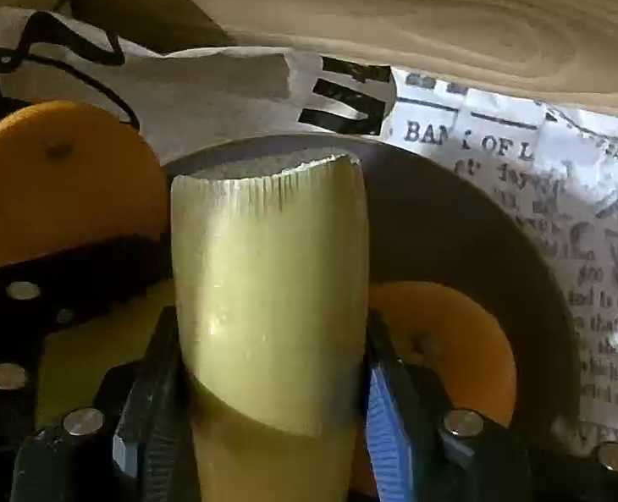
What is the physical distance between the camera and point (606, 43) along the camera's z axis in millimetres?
182

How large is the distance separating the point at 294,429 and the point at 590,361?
144mm

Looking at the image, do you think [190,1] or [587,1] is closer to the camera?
[587,1]

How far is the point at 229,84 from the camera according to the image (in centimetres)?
21.4

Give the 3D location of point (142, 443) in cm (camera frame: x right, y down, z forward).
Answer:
(-2.5, 3.0, 7.5)

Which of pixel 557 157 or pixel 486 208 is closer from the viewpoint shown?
pixel 486 208

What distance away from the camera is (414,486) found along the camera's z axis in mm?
71

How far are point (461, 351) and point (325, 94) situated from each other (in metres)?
0.136

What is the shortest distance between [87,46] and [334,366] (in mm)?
161

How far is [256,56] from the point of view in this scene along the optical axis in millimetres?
200

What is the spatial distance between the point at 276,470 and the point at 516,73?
19.5 cm

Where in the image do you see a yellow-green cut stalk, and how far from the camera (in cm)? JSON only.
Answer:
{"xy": [268, 313], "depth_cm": 8.5}

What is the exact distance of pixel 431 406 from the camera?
0.088 meters

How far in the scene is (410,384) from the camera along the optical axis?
93mm

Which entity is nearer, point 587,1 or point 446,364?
point 446,364

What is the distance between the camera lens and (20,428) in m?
0.085

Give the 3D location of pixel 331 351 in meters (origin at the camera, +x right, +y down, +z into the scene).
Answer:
(0.004, 0.018, 0.091)

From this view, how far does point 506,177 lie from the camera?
0.751 ft
